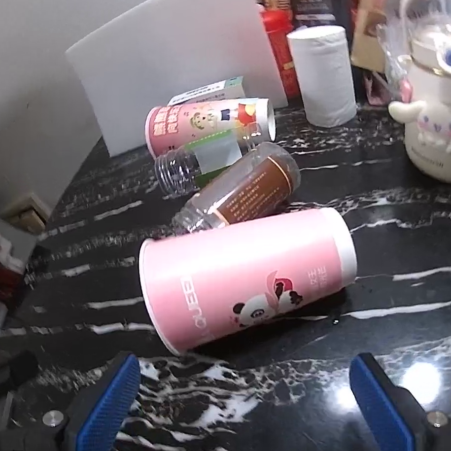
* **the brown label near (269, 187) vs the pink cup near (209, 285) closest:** pink cup
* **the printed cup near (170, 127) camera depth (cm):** 35.4
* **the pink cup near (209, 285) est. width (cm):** 6.7
